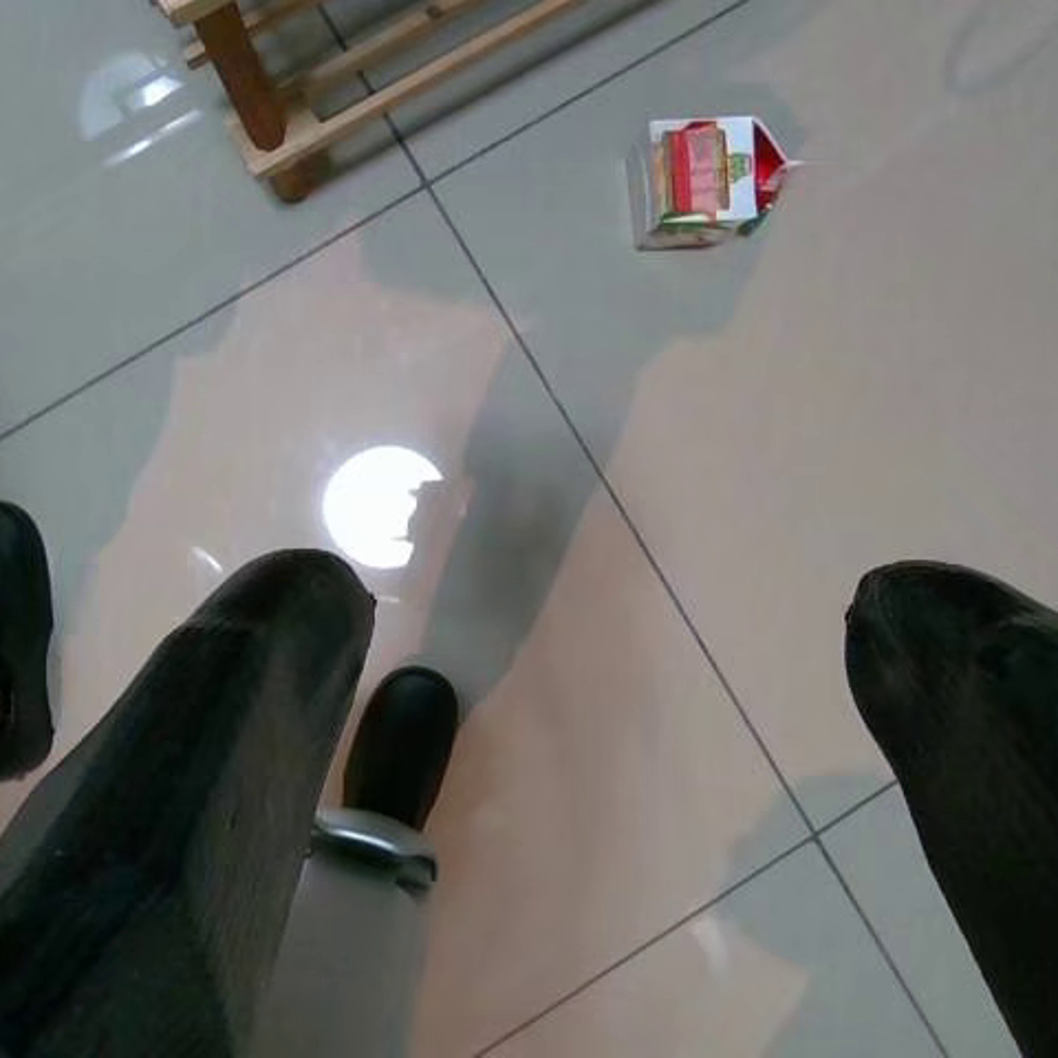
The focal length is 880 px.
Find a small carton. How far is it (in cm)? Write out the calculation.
Position in the image: (706, 175)
Edges: (631, 185), (783, 178)
Size in the image = sqrt((783 - 631)**2 + (185 - 178)**2) = 152 px
Actual size ~ 10.7 cm
Distance = focal length * actual size / size in the image = 880 * 10.7 / 152 = 61.9 cm
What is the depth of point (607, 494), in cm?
67.1
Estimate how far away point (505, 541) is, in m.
0.666
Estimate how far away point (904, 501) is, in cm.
69.3
